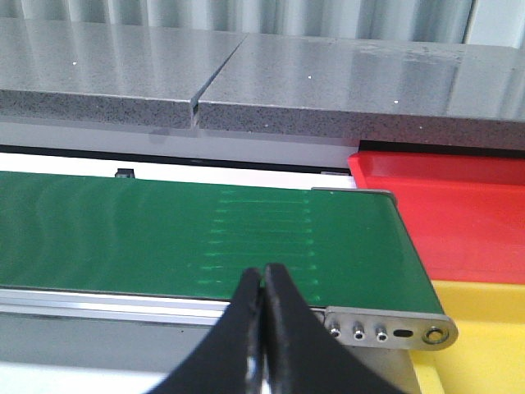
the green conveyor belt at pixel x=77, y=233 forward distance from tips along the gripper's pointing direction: 17.6 centimetres
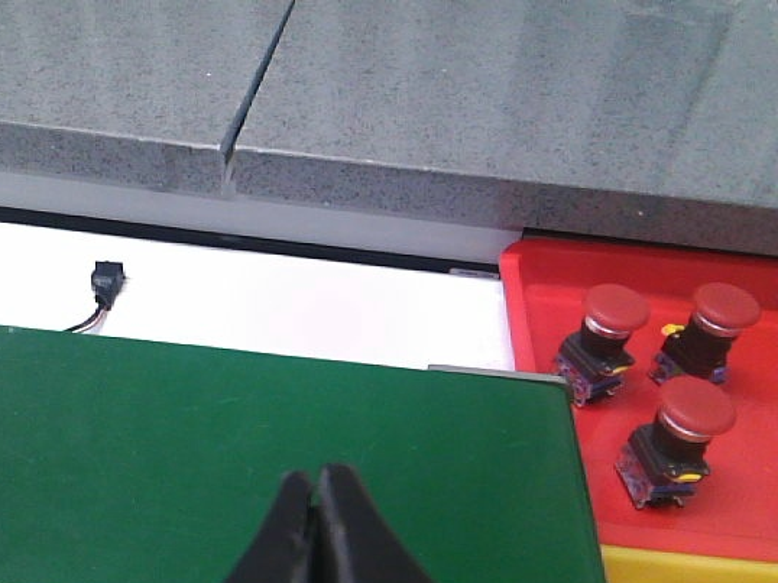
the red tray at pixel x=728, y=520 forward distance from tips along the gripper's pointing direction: 24.9 centimetres
